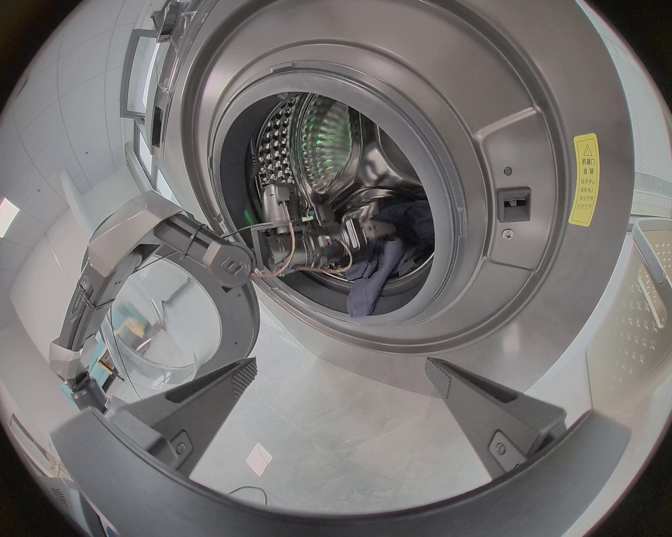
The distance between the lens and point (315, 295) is three hundred twenty-seven millimetres.
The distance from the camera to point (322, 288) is three hundred forty-two millimetres.
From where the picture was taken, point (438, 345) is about two hundred four millimetres away.
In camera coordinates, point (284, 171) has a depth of four hundred fifty-four millimetres.
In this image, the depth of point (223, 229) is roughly three hundred two millimetres.
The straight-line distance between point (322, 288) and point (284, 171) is three hundred forty-one millimetres.
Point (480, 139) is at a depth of seventy millimetres.
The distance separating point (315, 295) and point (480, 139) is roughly three hundred seven millimetres.
